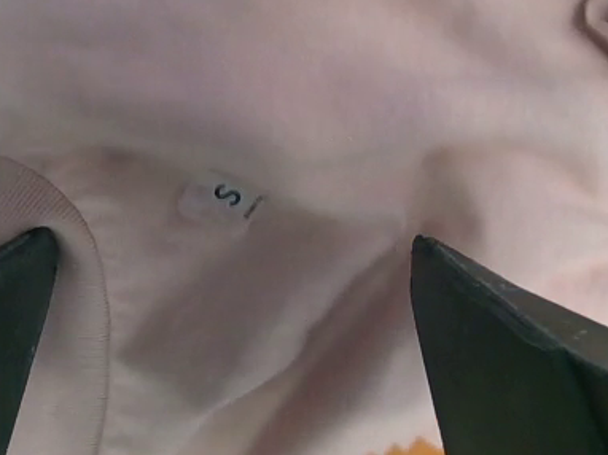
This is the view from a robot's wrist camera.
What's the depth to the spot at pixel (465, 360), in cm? 11.4 cm
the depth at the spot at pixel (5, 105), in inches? 4.9 in
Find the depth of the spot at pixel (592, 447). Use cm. 7.4 cm
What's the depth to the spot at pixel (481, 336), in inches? 4.2 in
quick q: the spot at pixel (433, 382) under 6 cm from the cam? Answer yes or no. no
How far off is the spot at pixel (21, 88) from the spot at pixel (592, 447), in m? 0.117 m
